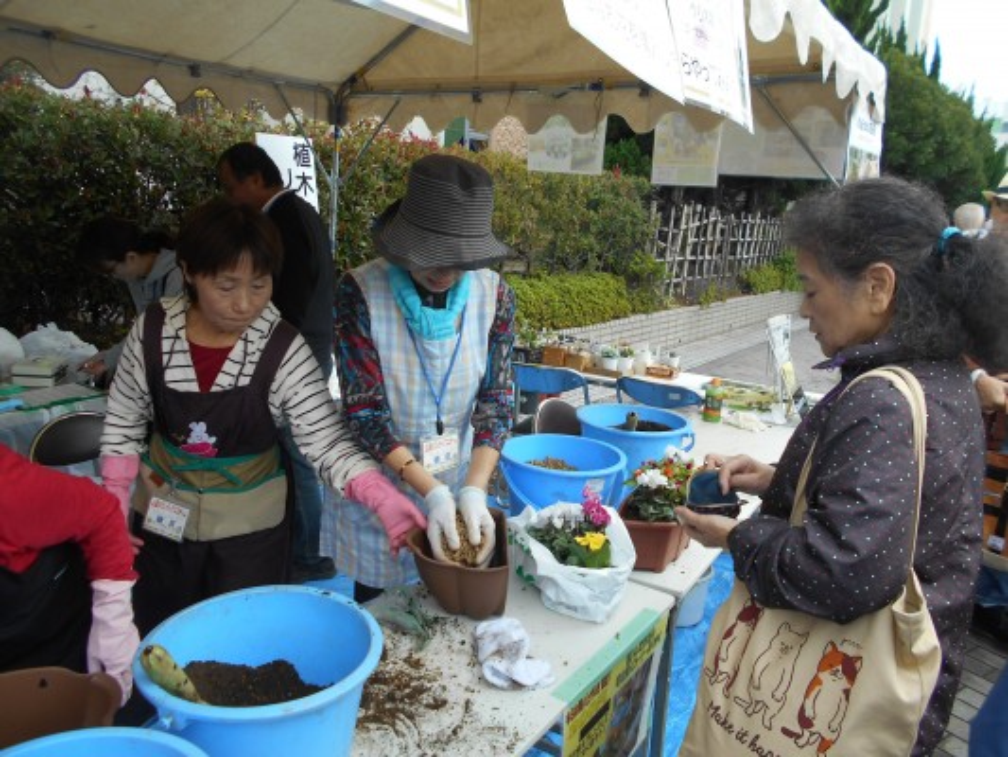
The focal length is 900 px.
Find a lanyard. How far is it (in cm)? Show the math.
Pixel: (447, 373)
Edges: (437, 434), (464, 307)
Apparent span = √((464 - 437)² + (434 - 307)²) = 130 px
Real span ≈ 30.9 cm
Distance = focal length · real span / apparent span = 900 · 30.9 / 130 = 213.9 cm
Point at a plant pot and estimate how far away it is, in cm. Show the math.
Pixel: (466, 580)
Edges: (417, 563), (505, 587)
Apparent span = √((505 - 417)² + (587 - 563)²) = 91 px
Real span ≈ 19.3 cm
Distance = focal length · real span / apparent span = 900 · 19.3 / 91 = 190.9 cm
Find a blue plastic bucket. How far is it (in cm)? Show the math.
Pixel: (553, 481)
Edges: (502, 470), (625, 468)
Apparent span = √((625 - 502)² + (470 - 468)²) = 123 px
Real span ≈ 32.7 cm
Distance = focal length · real span / apparent span = 900 · 32.7 / 123 = 239.3 cm
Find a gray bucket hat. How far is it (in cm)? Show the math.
Pixel: (441, 218)
Edges: (379, 252), (492, 190)
Apparent span = √((492 - 379)² + (252 - 190)²) = 129 px
Real span ≈ 29.0 cm
Distance = focal length · real span / apparent span = 900 · 29.0 / 129 = 202.3 cm
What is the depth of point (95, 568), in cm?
172.9
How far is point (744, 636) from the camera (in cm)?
171.6
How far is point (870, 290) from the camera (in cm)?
160.5
